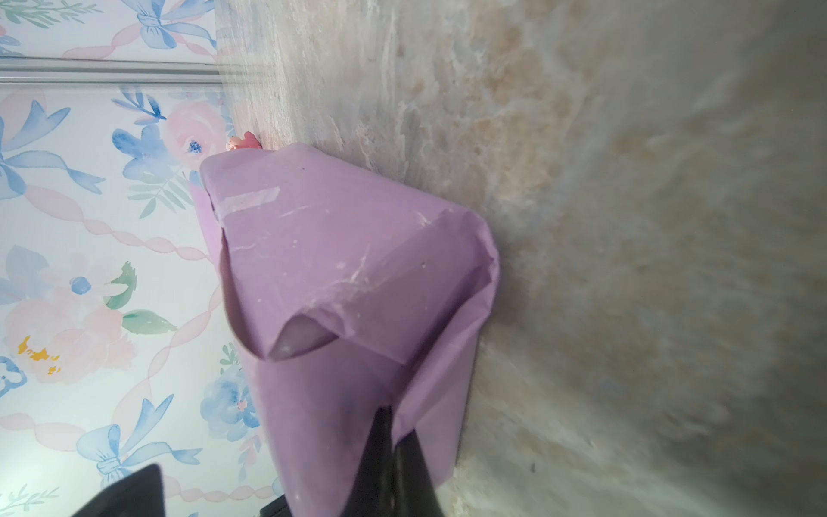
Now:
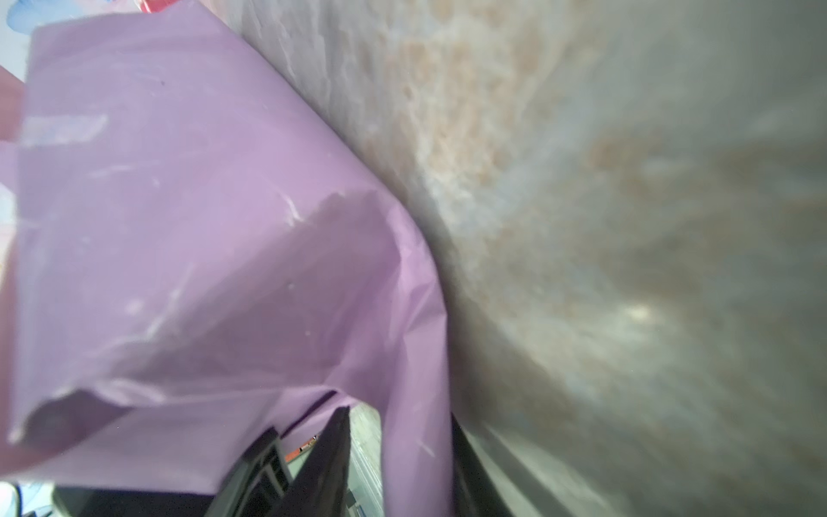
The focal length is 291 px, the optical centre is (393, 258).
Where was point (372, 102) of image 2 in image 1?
[446, 164]
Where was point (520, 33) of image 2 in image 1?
[555, 99]
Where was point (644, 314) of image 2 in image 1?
[678, 232]
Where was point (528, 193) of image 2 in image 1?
[577, 184]
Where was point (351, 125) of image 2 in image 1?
[425, 186]
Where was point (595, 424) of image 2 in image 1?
[674, 344]
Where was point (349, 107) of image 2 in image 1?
[425, 174]
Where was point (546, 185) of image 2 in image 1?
[589, 174]
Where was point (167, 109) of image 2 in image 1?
[316, 176]
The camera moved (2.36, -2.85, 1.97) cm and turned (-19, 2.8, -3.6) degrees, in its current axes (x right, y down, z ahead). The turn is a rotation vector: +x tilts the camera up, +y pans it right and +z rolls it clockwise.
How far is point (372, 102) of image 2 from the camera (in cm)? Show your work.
In image 1: (446, 164)
Lens distortion: small, but non-square pixels can throw off triangulation
Depth ≈ 7.4 cm
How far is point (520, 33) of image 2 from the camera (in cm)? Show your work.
In image 1: (555, 99)
Lens distortion: small, but non-square pixels can throw off triangulation
Depth ≈ 4.0 cm
